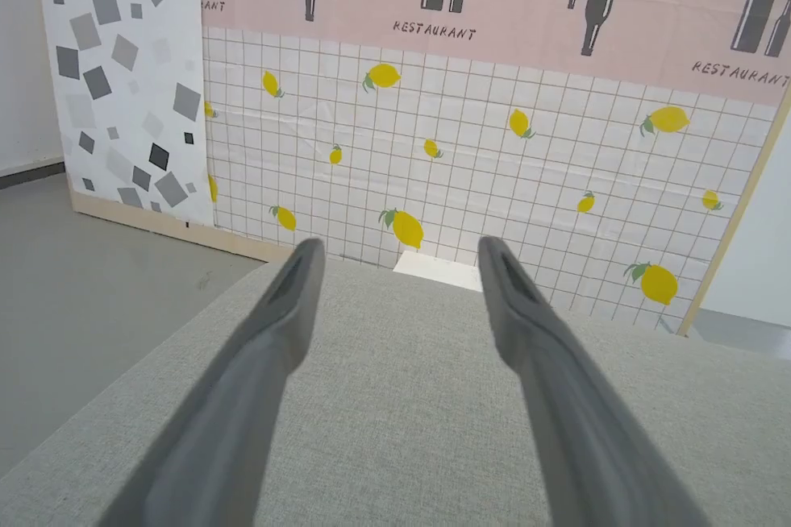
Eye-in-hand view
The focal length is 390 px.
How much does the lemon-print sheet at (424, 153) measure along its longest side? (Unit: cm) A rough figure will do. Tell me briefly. End to end, the lemon-print sheet at (424, 153) spans about 120 centimeters.
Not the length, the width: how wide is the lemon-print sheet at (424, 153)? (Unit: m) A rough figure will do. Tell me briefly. Edge to edge, the lemon-print sheet at (424, 153) spans 0.45 meters.
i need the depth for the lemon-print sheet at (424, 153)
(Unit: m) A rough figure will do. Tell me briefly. Looking through the camera, the lemon-print sheet at (424, 153) is about 0.89 meters away.
